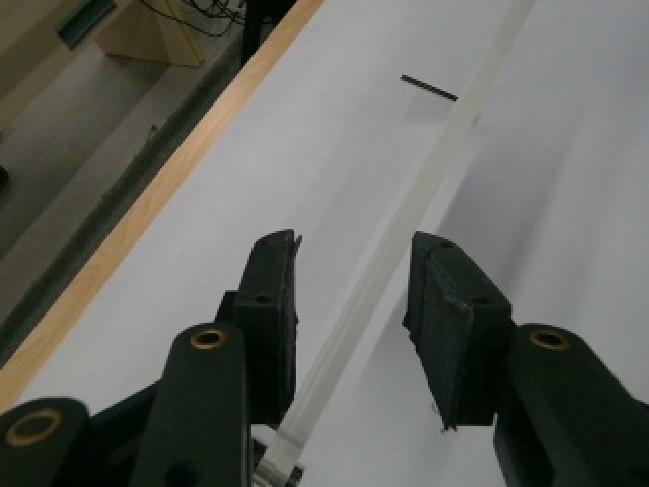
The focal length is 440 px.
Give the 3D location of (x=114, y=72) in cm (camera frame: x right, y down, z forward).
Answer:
(-85.5, -69.9, 174.3)

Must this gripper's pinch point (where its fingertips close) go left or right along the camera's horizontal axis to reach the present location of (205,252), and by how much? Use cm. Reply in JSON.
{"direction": "left", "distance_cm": 11.1}

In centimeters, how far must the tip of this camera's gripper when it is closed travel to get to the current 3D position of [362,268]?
22.8

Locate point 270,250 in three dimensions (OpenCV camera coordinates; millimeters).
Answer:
(-12, 2, 99)

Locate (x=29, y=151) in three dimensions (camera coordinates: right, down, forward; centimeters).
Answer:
(-111.7, -35.0, 160.4)

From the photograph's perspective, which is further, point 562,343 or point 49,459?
point 562,343

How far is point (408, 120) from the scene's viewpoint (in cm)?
40.8

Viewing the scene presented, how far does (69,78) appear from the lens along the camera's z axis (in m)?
1.807

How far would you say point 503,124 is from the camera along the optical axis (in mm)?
379

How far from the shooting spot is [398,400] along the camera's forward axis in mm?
283

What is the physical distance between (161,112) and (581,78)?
1.430 metres

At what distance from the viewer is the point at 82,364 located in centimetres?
35.2

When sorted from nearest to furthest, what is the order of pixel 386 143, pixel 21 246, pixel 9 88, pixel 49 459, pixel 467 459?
pixel 49 459 < pixel 467 459 < pixel 386 143 < pixel 9 88 < pixel 21 246

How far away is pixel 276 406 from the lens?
8.1 cm

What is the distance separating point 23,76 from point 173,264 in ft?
3.678

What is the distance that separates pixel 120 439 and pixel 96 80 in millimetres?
2036

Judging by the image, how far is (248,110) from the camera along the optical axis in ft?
1.550

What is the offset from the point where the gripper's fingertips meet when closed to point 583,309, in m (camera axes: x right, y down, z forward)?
(0.159, 0.036, 0.173)

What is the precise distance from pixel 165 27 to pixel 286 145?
4.411 feet

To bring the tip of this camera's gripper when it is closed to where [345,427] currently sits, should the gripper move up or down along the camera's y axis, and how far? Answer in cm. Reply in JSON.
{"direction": "down", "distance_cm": 11.1}

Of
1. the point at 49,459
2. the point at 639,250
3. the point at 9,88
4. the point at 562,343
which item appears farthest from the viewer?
the point at 9,88

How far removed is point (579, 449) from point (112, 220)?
4.670 ft

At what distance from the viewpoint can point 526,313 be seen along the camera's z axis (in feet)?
0.959

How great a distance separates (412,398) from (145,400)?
24.3cm

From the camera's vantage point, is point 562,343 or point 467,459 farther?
point 467,459

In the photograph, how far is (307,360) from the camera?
31.2 cm

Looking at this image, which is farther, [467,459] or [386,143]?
[386,143]
